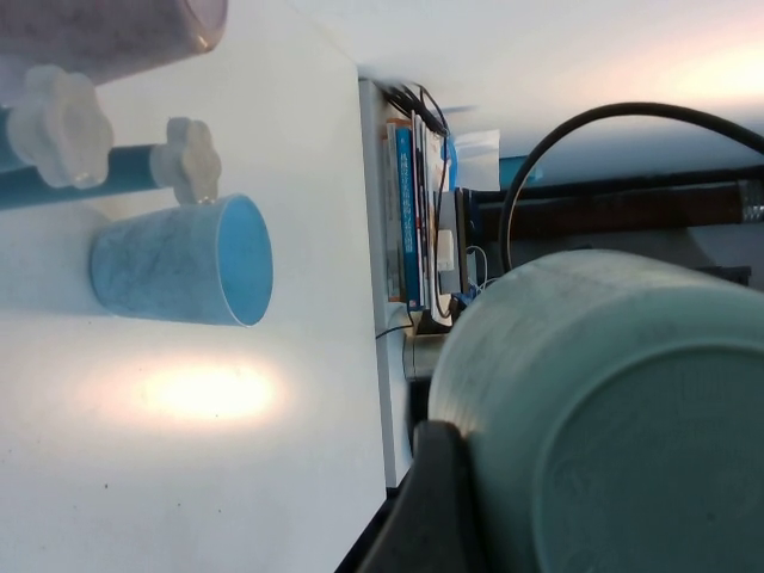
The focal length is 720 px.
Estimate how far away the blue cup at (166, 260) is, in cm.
44.0
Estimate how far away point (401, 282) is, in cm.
119.0
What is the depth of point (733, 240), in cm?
283.5
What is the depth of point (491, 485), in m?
0.095
